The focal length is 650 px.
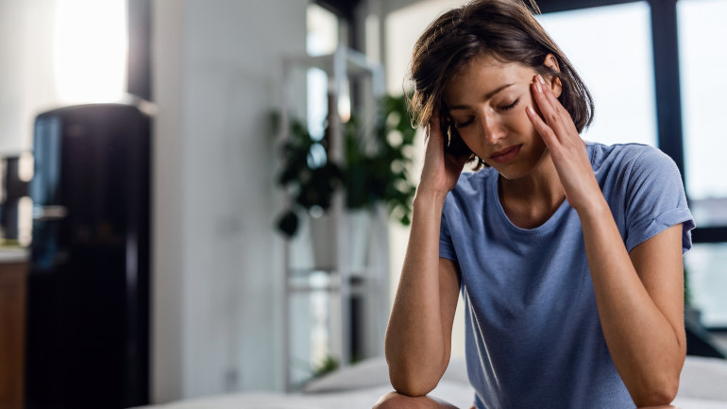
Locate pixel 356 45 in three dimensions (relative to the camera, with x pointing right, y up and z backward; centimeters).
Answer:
(-5, 107, -439)

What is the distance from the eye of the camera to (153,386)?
2.79 m

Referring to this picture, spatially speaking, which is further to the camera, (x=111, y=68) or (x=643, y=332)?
(x=111, y=68)

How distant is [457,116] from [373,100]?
324cm

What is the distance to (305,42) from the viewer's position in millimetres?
3662

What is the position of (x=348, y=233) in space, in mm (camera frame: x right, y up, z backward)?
(-75, -149, -3318)

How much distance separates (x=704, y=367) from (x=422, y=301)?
100 centimetres

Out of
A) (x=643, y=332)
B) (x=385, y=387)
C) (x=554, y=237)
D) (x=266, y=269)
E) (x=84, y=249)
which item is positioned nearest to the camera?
(x=643, y=332)

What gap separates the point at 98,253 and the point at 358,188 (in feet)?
3.90

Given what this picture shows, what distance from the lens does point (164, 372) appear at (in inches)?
108

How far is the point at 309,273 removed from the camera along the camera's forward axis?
3.26 meters

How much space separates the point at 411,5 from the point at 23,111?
2.52 m

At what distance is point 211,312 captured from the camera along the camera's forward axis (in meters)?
2.86

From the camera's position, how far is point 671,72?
382 cm

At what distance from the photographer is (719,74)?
3.81 metres

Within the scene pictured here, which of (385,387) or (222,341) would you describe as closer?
(385,387)

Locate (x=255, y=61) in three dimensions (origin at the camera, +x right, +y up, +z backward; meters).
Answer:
(-0.54, 0.71, -3.22)

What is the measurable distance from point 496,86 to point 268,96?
2.42 meters

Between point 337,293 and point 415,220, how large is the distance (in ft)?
6.47

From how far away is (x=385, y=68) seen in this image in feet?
14.0

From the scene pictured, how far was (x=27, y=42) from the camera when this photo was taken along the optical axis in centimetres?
401

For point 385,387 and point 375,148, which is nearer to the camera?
point 385,387

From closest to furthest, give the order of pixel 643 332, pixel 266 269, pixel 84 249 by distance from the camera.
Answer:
1. pixel 643 332
2. pixel 84 249
3. pixel 266 269
